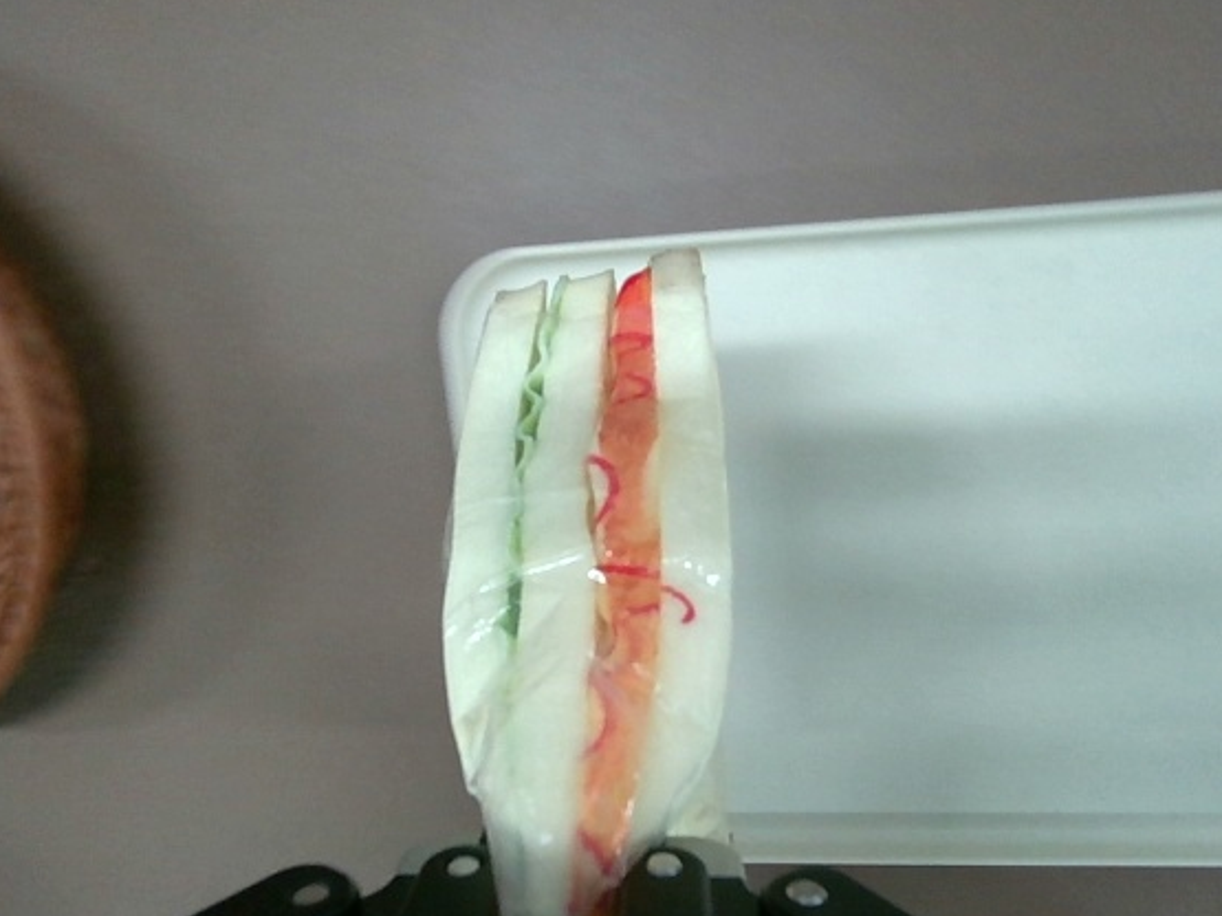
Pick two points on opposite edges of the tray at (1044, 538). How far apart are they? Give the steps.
Real size ≈ 26.8 cm
Edge pixels: (895, 221), (895, 862)
Size in pixels = 862 - 221 = 641 px
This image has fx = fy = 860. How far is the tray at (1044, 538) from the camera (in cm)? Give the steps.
Depth = focal length · real size / size in pixels = 860 · 26.8 / 641 = 36.0 cm
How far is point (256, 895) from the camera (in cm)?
10.9
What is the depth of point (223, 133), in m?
0.326
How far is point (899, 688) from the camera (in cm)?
35.5
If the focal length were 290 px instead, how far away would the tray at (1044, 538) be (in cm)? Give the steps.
Depth = focal length · real size / size in pixels = 290 · 26.8 / 641 = 12.1 cm
